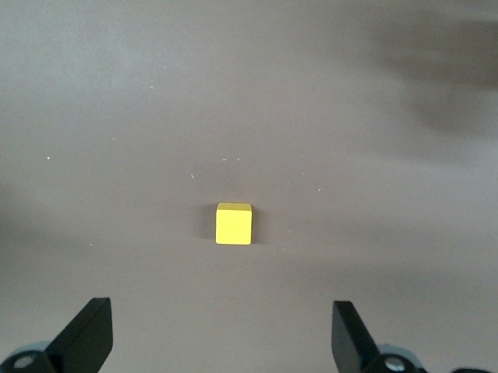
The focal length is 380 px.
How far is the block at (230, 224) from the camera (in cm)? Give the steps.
Physical span: about 5.2 cm
Edge pixels: (215, 224), (252, 224)
Span in pixels = 252 - 215 = 37 px
Distance = focal length * physical span / span in pixels = 380 * 5.2 / 37 = 53.4 cm
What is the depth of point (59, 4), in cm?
53.9
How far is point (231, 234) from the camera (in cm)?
53.1
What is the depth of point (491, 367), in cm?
61.3
